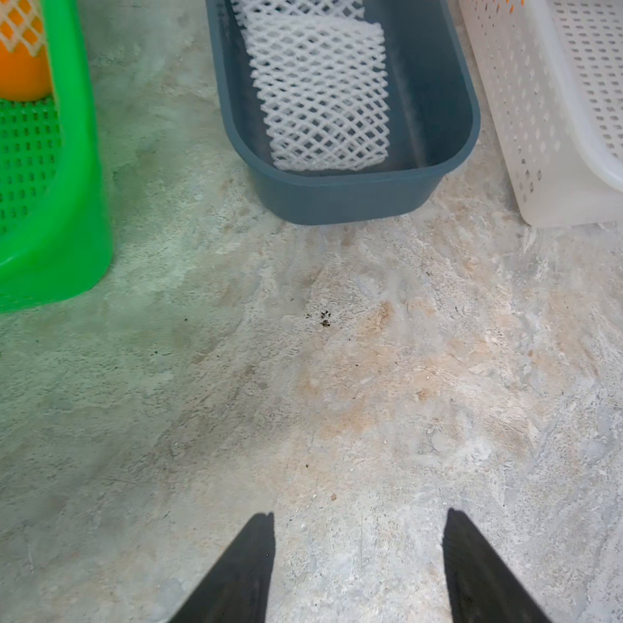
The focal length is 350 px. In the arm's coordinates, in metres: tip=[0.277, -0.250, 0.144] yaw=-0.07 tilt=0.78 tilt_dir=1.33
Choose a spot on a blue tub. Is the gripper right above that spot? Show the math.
Blue tub: at (350, 199)
Going straight down, the gripper lands at: (328, 473)
Gap right in the image ≈ 0.007 m
Gap up in the image ≈ 0.156 m
Image right, in the arm's axes = (cos(yaw), sin(yaw)) = (cos(-0.07), sin(-0.07)) = (0.998, -0.070)
Image up, in the arm's axes = (-sin(yaw), cos(yaw)) = (0.070, 0.998)
Move = gap right × image right + gap up × image up = 0.007 × (0.998, -0.070) + 0.156 × (0.070, 0.998) = (0.018, 0.155) m
New position = tip + move = (0.277, -0.250) + (0.018, 0.155) = (0.295, -0.095) m
Length of the move = √(0.018² + 0.155²) = 0.156 m
Lined up (within 0.02 m)? 0.156 ≥ 0.02, so no
